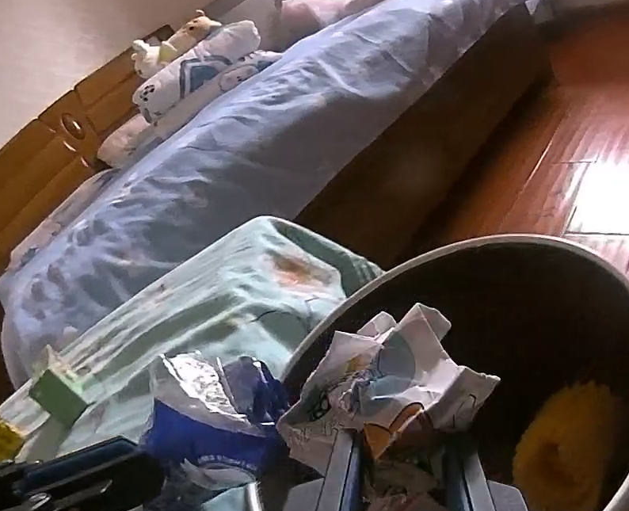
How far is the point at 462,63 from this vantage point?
1.245 m

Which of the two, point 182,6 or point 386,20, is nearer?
point 386,20

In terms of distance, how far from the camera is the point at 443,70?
1.164 meters

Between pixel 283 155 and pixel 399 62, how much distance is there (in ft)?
1.348

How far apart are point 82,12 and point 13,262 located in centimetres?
153.7

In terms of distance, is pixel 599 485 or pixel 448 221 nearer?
pixel 599 485

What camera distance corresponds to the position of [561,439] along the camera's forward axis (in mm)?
210

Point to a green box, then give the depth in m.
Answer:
(60, 393), 0.369 m

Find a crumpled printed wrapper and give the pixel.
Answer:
(389, 384)

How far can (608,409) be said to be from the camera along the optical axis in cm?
22.0

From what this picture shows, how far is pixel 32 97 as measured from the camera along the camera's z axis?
2339 mm

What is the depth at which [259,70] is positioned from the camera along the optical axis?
185.8 centimetres

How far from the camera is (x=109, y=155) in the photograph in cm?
244.5

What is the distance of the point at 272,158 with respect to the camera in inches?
33.82

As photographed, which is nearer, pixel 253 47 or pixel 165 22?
pixel 253 47

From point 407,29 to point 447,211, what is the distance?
19.38 inches

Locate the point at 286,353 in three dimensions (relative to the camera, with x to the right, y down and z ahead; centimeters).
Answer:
(-1.9, 6.4, 31.7)

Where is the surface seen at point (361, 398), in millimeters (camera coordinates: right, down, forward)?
(11, 35, 116)

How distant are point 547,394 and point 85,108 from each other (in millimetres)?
2800
